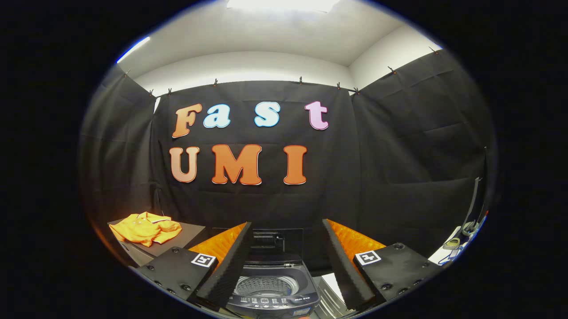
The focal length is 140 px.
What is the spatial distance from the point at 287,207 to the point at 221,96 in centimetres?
119.4

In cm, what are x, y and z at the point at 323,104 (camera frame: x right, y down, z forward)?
(31.2, -58.2, 114.9)

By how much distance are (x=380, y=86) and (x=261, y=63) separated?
127.2 cm

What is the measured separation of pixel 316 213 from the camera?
3.356ft

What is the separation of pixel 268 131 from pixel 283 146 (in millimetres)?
176

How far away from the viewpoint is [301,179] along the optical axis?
41.00 inches

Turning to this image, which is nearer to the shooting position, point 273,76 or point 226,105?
point 226,105

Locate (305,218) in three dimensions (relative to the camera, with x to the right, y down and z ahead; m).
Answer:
(0.130, 0.503, 1.009)

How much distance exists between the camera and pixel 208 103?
100.9 centimetres

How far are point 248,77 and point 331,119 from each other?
3.125 feet

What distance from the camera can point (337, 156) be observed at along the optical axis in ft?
3.601

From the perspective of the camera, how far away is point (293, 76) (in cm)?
125.5

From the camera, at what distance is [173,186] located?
91.3 cm

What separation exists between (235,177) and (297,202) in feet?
1.641

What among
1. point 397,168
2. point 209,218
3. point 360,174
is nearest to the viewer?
point 397,168

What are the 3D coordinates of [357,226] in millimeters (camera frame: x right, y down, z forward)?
(620, 665, 1040)

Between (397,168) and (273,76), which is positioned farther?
(273,76)

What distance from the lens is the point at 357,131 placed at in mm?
1151

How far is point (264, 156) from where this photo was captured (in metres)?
1.023

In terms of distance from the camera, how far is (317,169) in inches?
41.95

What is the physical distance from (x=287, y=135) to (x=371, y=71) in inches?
52.68

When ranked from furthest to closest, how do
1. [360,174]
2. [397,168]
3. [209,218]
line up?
[360,174] > [209,218] > [397,168]

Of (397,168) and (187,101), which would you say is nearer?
(397,168)
